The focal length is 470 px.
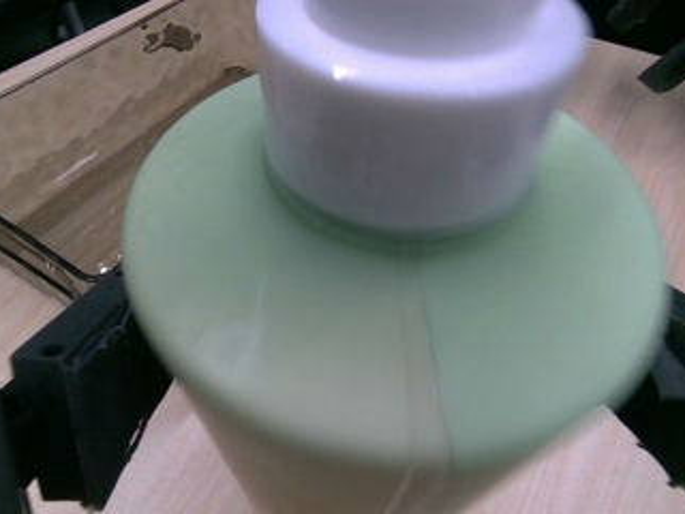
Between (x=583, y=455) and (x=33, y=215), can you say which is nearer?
(x=583, y=455)

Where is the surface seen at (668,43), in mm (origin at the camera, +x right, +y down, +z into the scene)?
(318, -208, 457)

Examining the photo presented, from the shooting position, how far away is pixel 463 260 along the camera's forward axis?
65mm

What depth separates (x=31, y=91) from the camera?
0.273m

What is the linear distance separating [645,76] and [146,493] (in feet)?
1.388

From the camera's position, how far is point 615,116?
1.315 feet

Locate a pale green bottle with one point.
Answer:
(392, 322)

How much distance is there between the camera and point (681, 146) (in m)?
0.378

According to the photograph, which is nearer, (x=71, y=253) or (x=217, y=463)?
(x=217, y=463)

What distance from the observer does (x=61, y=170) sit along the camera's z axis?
1.026 ft

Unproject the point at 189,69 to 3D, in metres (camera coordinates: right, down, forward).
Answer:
(-0.127, -0.155, 0.381)

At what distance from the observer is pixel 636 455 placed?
224 millimetres

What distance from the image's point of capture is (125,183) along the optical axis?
0.324 metres

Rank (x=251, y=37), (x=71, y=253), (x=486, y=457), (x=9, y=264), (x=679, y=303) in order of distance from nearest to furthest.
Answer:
(x=486, y=457) < (x=679, y=303) < (x=9, y=264) < (x=71, y=253) < (x=251, y=37)

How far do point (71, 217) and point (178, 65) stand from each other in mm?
151

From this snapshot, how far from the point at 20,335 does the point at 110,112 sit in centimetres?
16.8

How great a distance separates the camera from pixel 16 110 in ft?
0.886

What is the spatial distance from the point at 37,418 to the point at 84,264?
0.248 meters
